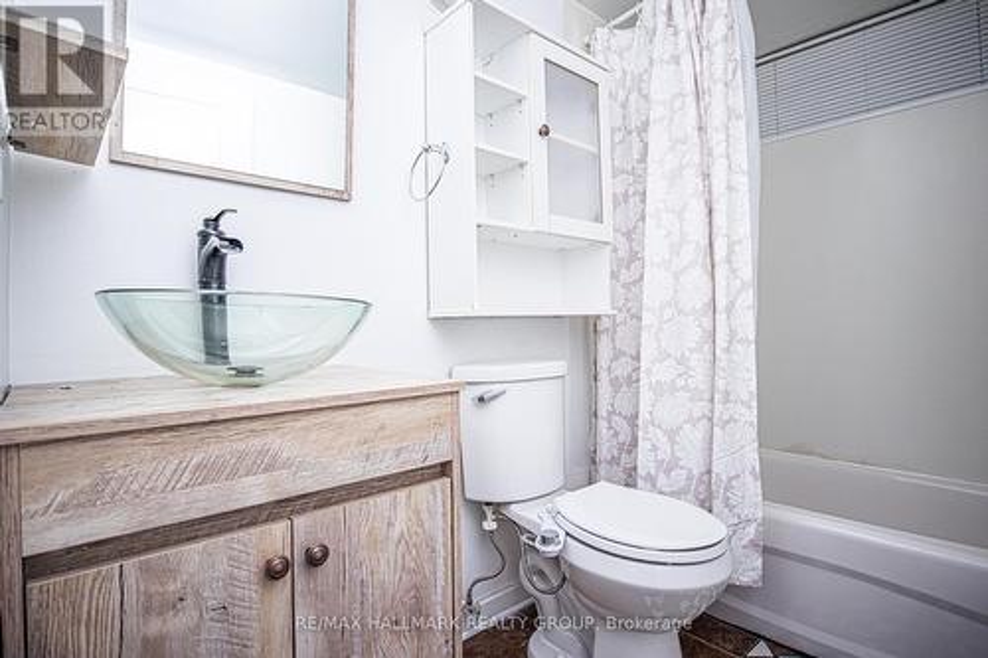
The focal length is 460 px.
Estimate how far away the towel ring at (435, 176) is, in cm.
132.5
